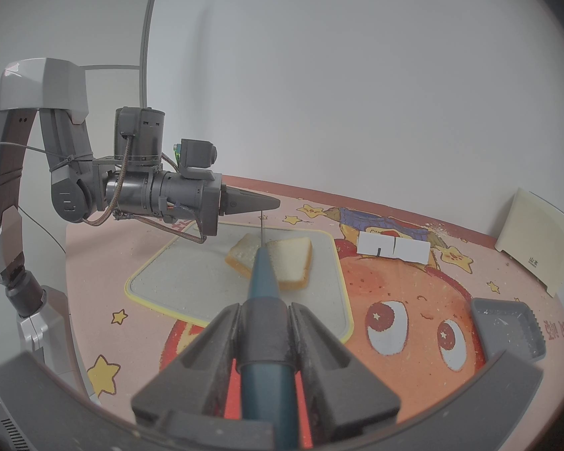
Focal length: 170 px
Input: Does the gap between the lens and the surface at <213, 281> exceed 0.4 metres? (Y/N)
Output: N
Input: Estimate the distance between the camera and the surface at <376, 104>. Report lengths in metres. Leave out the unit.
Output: 0.356
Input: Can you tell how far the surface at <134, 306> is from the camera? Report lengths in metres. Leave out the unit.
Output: 0.137
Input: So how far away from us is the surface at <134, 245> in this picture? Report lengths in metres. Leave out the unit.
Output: 0.228
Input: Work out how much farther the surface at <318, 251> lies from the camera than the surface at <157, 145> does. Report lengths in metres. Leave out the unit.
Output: 0.098
